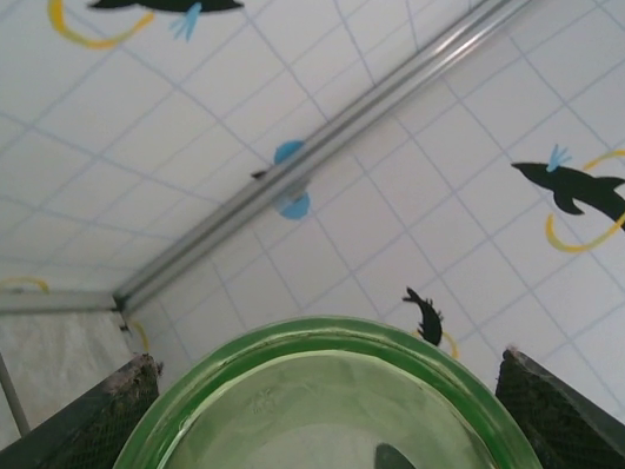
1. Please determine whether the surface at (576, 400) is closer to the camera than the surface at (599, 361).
Yes.
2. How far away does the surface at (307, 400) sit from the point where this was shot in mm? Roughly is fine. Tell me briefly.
Looks like 95mm.
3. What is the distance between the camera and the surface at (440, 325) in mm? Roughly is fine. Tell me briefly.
548mm from the camera.
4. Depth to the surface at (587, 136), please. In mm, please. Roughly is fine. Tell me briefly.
Approximately 521mm.
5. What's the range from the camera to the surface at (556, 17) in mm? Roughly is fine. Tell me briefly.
Roughly 545mm.
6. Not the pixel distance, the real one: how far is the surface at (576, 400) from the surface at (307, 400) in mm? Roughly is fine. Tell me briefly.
Around 49mm.
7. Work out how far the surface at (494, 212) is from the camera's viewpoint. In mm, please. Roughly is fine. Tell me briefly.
It's 544mm away.
